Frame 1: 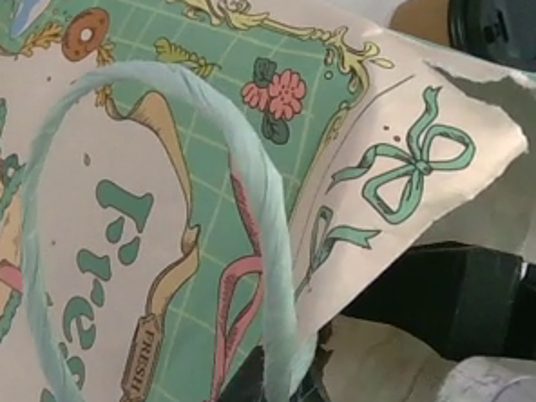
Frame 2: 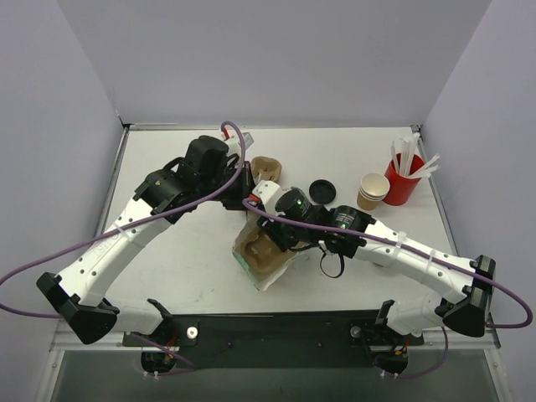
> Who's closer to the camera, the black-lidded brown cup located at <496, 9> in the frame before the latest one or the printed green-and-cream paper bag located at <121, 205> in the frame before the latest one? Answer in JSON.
{"estimate": "printed green-and-cream paper bag"}
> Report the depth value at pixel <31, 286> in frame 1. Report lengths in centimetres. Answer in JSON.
{"estimate_cm": 20.6}
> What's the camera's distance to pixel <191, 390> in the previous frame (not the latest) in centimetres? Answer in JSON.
{"estimate_cm": 15.9}
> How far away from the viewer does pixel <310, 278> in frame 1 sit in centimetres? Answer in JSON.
{"estimate_cm": 13.2}
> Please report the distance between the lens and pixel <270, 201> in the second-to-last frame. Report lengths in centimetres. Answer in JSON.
{"estimate_cm": 14.6}
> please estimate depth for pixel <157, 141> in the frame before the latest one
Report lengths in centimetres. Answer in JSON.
{"estimate_cm": 18.8}
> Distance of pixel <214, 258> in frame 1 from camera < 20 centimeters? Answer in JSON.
{"estimate": true}
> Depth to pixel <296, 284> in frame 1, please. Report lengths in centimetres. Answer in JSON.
{"estimate_cm": 13.4}
